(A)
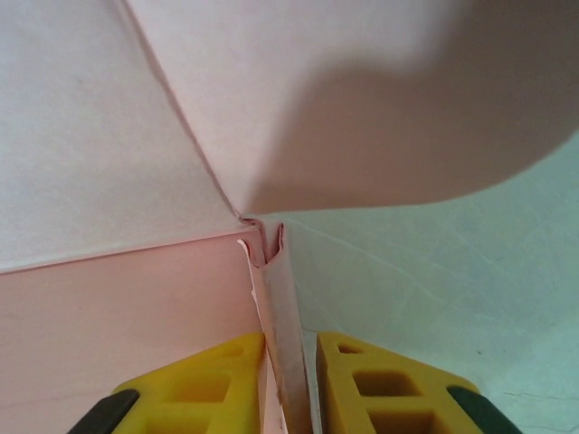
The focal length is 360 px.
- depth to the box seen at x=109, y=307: 4.3 in.
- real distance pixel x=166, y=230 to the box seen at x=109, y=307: 1.2 in.
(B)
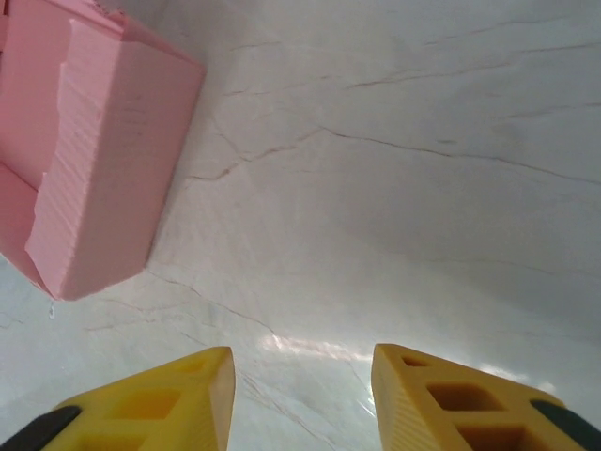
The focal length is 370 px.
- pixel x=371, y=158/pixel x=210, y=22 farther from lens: Pixel x=210, y=22.
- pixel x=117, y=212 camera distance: 5.8 in.
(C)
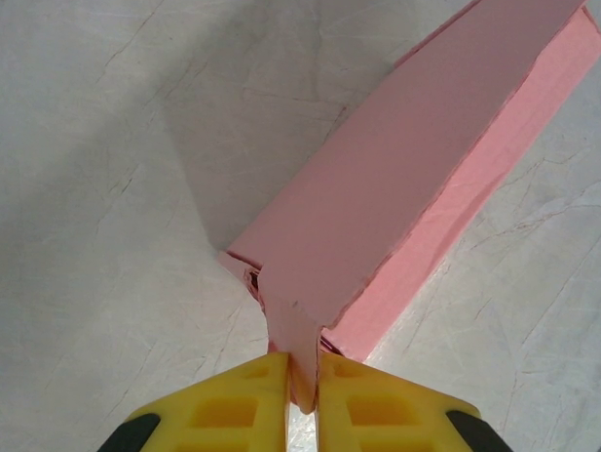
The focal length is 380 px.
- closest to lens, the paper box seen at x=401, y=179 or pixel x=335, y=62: The paper box seen at x=401, y=179.
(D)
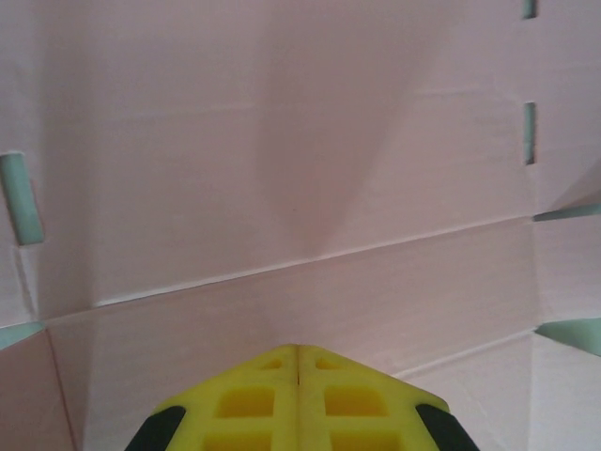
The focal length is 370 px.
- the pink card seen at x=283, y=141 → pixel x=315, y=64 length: 0.8 in.
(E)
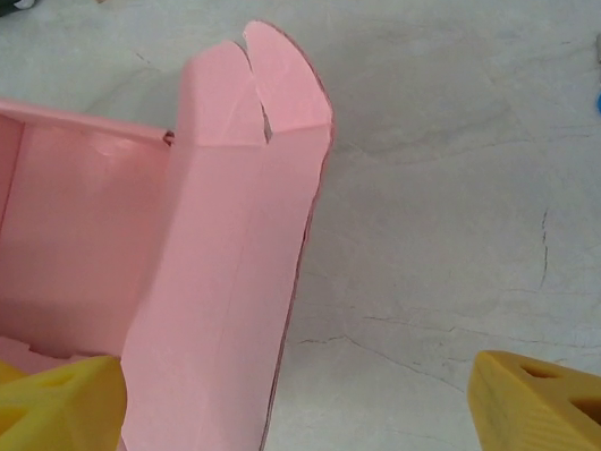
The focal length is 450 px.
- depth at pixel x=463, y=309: 10.1 in.
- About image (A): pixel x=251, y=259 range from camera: 4.1 in.
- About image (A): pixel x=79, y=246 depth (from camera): 4.2 in.
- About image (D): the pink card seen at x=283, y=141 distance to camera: 3.7 in.
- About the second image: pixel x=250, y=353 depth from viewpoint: 6.2 in.
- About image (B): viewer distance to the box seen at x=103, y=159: 5.1 in.
